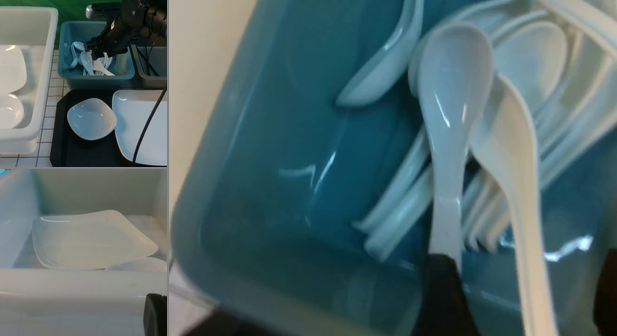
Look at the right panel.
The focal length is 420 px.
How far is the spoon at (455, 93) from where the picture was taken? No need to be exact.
Depth: 22 centimetres.
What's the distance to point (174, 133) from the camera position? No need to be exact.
It's roughly 24 centimetres from the lens.
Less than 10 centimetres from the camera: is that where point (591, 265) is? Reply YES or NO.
NO.
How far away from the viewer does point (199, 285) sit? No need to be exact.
The depth is 15 centimetres.
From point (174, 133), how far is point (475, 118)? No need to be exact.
That's roughly 17 centimetres.
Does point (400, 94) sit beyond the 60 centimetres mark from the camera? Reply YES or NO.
NO.
